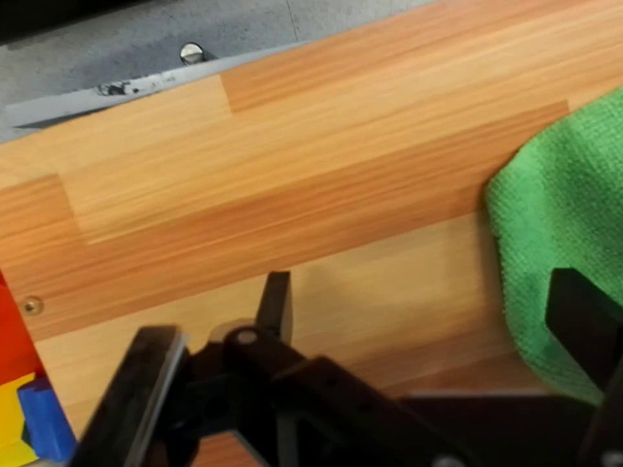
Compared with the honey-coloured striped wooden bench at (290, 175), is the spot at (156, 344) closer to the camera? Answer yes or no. Yes.
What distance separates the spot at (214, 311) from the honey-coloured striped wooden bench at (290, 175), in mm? It comes to 63 mm.
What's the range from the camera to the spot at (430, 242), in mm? Around 182 mm.
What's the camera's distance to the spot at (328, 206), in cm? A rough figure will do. That's 18 cm.
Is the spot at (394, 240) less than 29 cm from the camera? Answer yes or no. Yes.
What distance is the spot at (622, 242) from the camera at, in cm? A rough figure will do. 16 cm from the camera.
